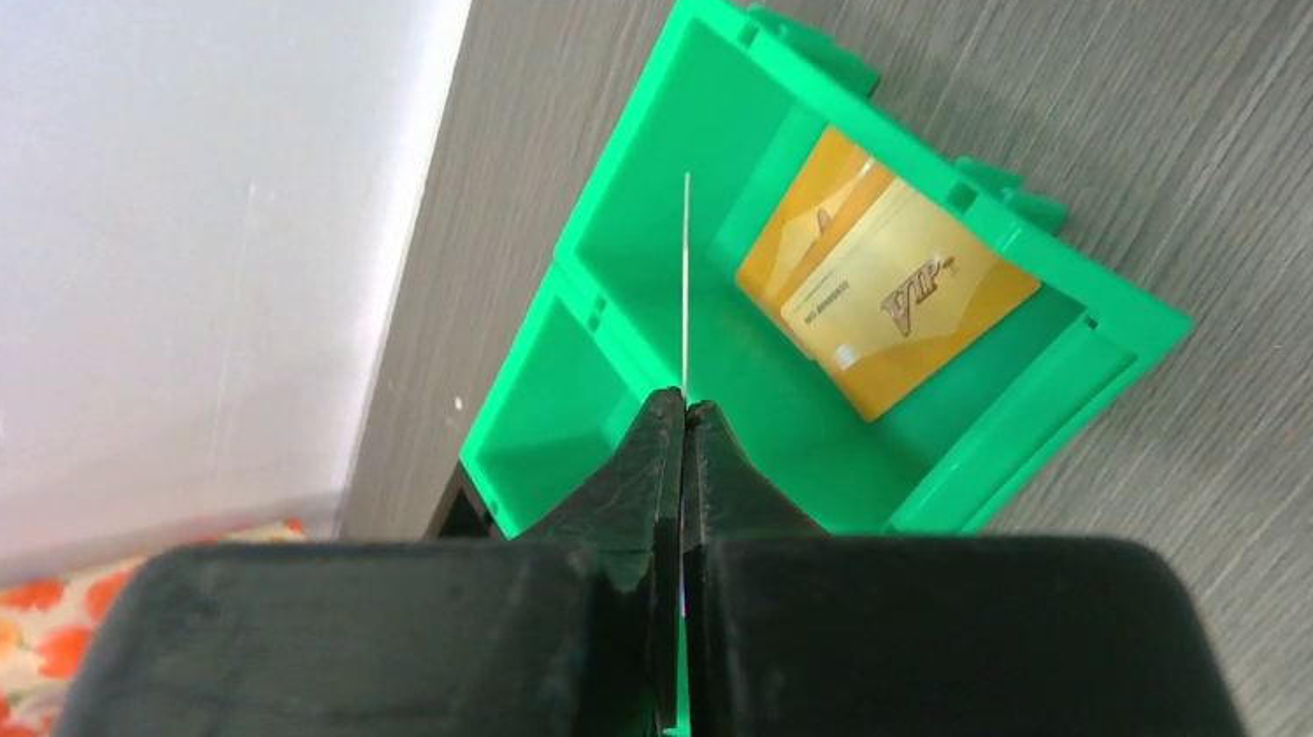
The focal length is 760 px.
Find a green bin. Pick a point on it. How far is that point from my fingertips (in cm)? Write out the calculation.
Where the fingertips would meet: pixel (684, 417), depth ≈ 14.9 cm
Green bin: pixel (632, 141), depth ≈ 27.0 cm
Forward = object depth - fingertip depth = 27.0 - 14.9 = 12.1 cm
Right of the fingertips ≈ -2.1 cm
Down from the fingertips ≈ -8.3 cm
Distance = √(forward² + right² + down²) = √(12.1² + (-2.1)² + (-8.3)²) = 14.8 cm
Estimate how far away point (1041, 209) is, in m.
0.21
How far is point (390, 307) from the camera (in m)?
0.56
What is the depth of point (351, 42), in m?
0.46
